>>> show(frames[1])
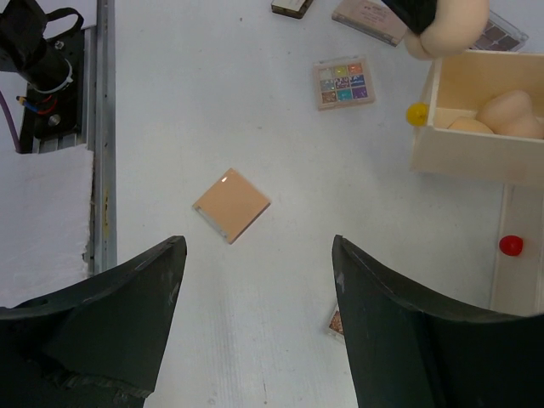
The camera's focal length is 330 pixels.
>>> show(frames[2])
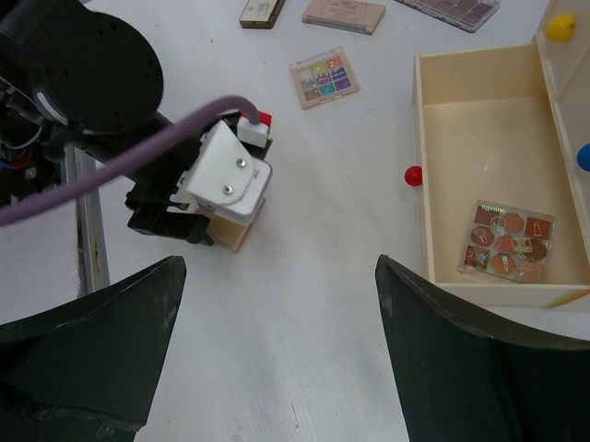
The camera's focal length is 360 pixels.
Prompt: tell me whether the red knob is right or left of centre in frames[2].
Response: right

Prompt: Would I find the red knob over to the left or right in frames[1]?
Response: right

